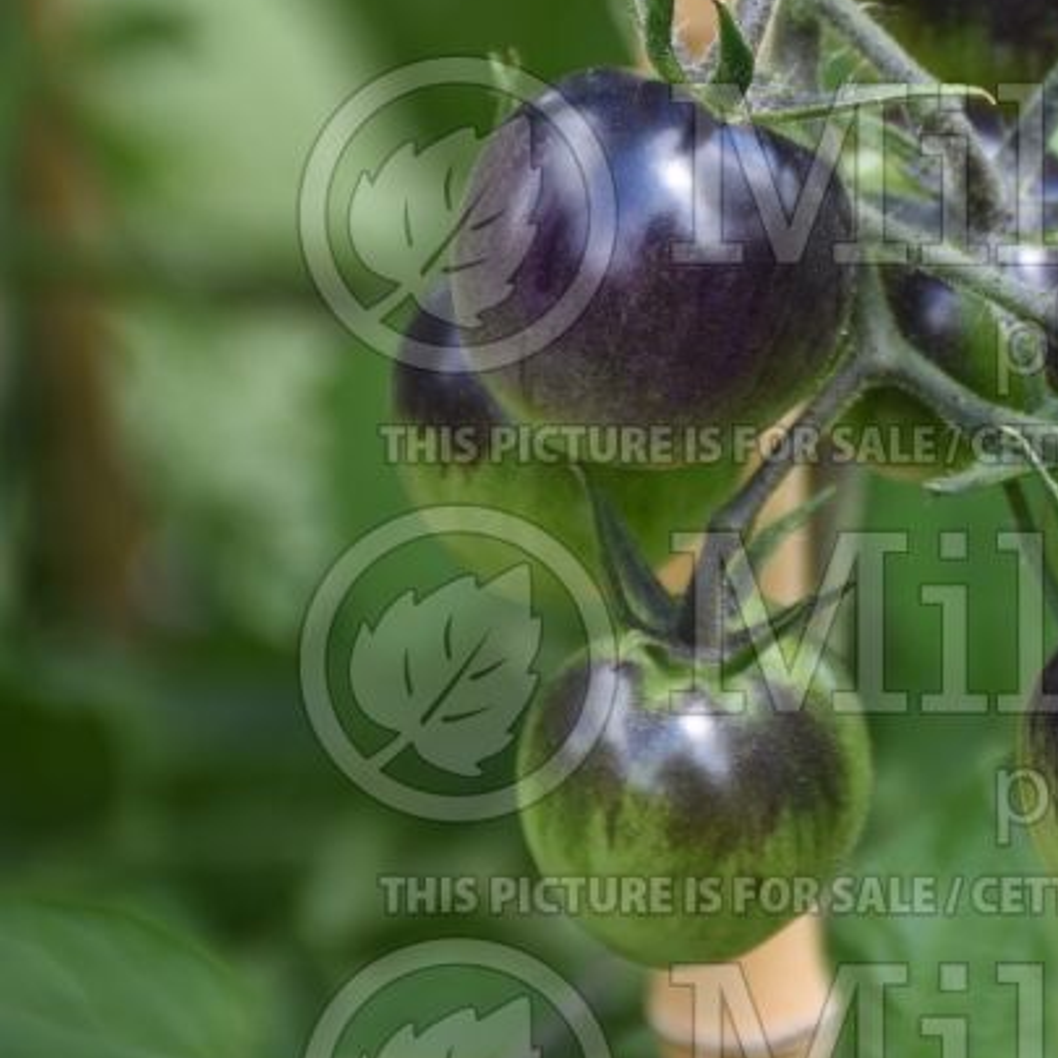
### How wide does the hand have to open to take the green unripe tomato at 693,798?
2.6 cm

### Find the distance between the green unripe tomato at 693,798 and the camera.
32.0 cm

